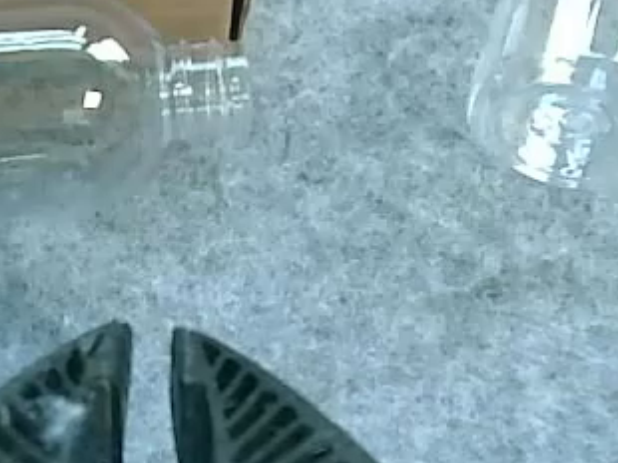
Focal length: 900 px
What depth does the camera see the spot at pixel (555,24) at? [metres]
0.206m

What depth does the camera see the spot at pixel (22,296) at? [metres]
0.164m

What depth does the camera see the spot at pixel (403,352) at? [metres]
0.170m

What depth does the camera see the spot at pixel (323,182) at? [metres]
0.182m

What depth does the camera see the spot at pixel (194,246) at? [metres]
0.173m

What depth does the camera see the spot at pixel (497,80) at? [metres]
0.197m

